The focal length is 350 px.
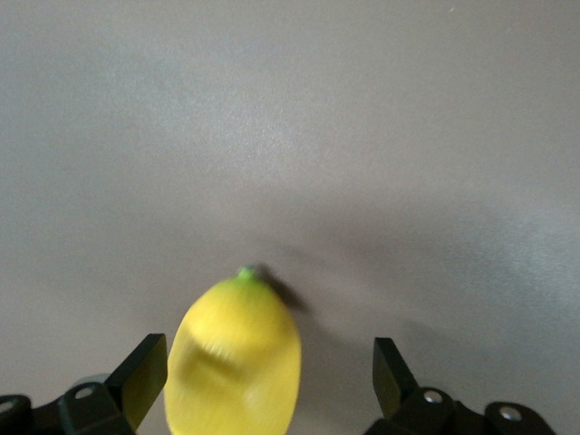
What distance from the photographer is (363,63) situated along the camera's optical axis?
17.7 cm

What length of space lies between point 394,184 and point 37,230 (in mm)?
206

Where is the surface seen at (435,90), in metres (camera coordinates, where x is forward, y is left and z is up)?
(0.175, -0.072, 0.066)

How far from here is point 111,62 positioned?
0.627 feet

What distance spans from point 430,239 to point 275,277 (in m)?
0.085

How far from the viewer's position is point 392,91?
17.7 centimetres

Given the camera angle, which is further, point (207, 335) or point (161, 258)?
point (161, 258)

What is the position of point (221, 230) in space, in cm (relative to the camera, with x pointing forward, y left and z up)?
(19.4, 3.9, -0.5)

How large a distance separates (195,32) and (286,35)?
49 millimetres

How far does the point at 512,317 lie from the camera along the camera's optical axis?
0.598 feet

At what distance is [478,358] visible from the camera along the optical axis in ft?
0.611

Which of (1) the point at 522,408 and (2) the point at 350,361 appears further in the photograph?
(2) the point at 350,361

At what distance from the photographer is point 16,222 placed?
0.207 meters

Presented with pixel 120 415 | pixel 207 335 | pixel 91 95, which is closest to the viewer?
pixel 120 415

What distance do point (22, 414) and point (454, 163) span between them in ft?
0.637

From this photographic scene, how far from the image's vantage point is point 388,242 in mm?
185

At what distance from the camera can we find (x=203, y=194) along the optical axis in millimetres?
193

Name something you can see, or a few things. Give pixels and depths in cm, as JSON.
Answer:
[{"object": "lemon", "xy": [233, 358], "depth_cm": 14.5}]
